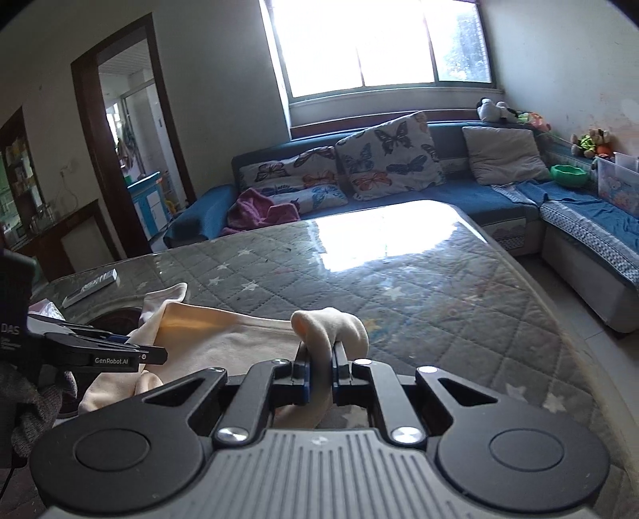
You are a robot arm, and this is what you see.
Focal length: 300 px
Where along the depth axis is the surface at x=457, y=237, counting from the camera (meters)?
0.420 meters
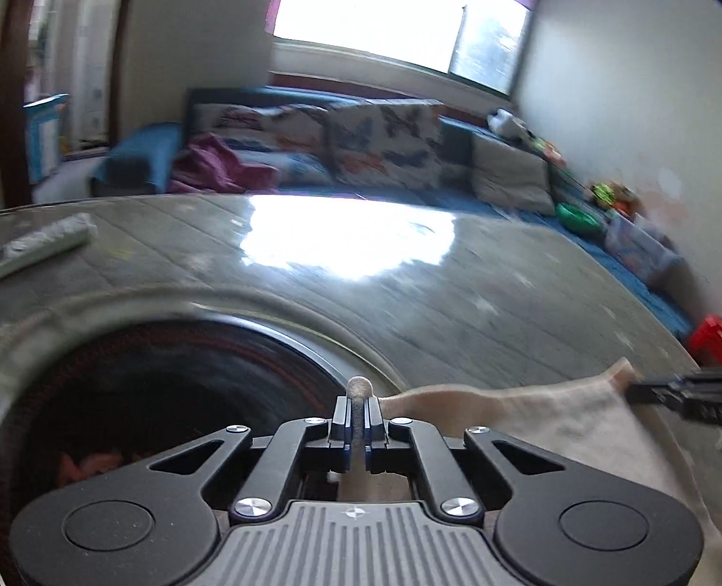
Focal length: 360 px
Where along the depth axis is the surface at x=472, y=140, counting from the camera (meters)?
1.895 meters
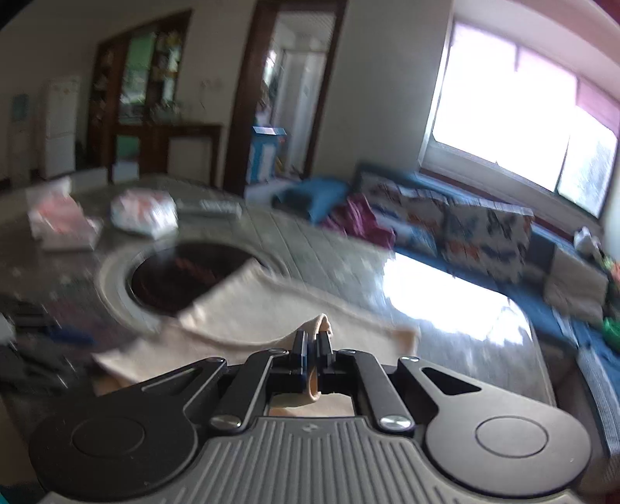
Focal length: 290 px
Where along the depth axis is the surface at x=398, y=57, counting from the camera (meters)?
1.593 meters
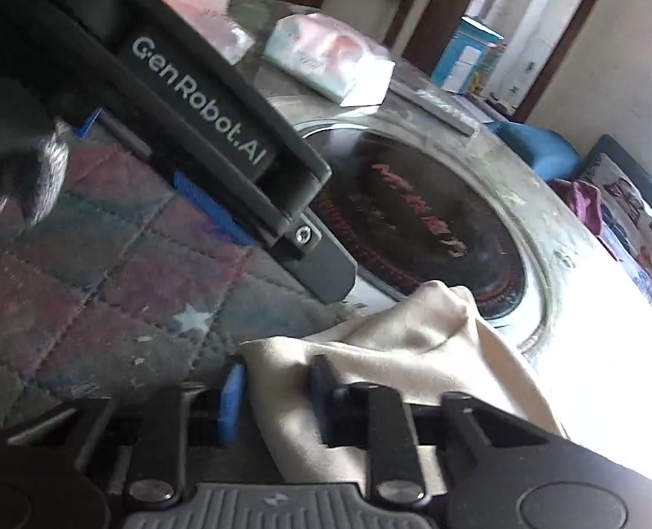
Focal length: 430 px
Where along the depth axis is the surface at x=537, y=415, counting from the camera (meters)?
0.194 meters
